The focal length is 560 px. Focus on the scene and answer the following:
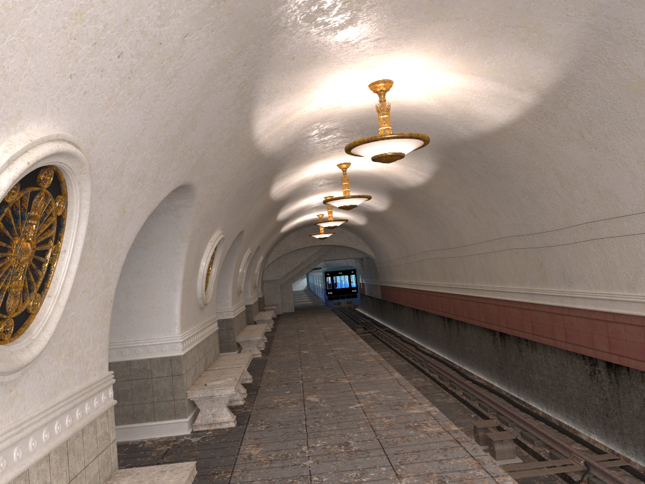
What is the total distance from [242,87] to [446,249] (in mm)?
10298

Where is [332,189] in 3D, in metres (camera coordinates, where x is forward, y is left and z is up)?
(14.88, -0.26, 1.40)

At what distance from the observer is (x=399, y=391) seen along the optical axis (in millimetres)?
8217

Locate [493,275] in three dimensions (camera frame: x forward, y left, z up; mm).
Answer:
(11448, -3505, -691)

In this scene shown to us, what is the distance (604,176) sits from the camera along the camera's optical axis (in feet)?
21.3

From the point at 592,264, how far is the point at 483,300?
478 centimetres

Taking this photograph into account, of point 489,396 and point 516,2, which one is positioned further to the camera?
point 489,396

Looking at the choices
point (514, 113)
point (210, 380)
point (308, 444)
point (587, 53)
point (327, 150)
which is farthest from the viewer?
point (327, 150)

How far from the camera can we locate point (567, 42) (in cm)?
499

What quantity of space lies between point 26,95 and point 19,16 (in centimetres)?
38

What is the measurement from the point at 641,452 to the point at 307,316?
58.6ft

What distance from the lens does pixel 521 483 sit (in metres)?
7.32

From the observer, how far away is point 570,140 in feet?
21.4

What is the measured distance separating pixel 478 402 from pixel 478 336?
7.59 ft

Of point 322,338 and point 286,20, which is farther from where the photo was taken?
point 322,338

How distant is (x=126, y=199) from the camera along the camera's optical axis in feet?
13.3

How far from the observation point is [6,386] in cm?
276

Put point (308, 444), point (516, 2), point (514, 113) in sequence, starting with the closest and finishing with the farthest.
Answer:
point (516, 2), point (308, 444), point (514, 113)

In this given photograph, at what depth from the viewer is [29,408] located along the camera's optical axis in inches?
118

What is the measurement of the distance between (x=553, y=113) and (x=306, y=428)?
4635 mm

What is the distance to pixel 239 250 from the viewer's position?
1264cm

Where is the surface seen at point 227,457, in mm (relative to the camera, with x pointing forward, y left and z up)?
(5872, 997, -2261)

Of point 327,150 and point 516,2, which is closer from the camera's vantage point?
point 516,2
